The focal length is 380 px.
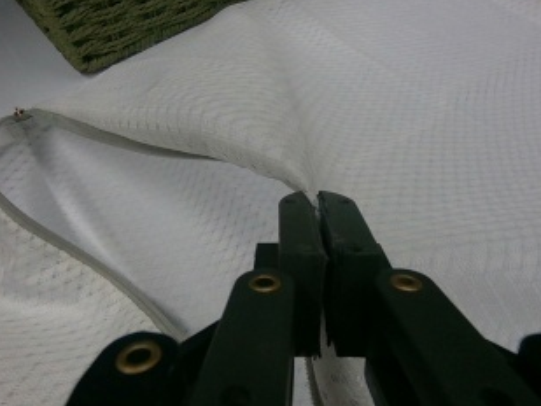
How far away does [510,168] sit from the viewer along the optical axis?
23.4 centimetres

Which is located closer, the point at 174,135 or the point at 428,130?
the point at 174,135

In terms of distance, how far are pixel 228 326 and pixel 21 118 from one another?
0.824ft

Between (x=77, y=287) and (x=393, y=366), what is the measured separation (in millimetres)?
175

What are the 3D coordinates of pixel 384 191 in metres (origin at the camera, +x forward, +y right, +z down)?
(0.225, 0.068, -0.007)

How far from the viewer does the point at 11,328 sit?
0.186 meters

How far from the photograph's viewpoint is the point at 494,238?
209mm

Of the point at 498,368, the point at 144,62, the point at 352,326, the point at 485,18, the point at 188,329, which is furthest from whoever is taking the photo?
the point at 485,18

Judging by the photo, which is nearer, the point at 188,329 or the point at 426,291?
the point at 426,291

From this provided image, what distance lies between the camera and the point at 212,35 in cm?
30.0

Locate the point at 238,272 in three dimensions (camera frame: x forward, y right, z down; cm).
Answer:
(19.7, -1.6, 3.6)

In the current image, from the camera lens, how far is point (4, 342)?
18.2cm

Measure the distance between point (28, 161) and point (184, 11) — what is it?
0.524 ft

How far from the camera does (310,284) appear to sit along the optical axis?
0.263ft

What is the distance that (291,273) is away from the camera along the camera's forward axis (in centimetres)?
8.0

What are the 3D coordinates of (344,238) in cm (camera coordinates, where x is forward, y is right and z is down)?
(8.3, 1.6, 0.8)

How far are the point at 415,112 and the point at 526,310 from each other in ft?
0.458

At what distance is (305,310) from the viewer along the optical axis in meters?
0.081

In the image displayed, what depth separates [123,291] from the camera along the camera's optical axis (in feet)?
0.634

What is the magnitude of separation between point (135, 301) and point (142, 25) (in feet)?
0.664

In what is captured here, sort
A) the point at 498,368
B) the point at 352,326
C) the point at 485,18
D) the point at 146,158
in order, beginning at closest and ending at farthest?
the point at 498,368, the point at 352,326, the point at 146,158, the point at 485,18

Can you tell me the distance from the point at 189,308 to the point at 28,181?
0.129 metres

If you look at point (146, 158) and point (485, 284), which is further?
point (146, 158)
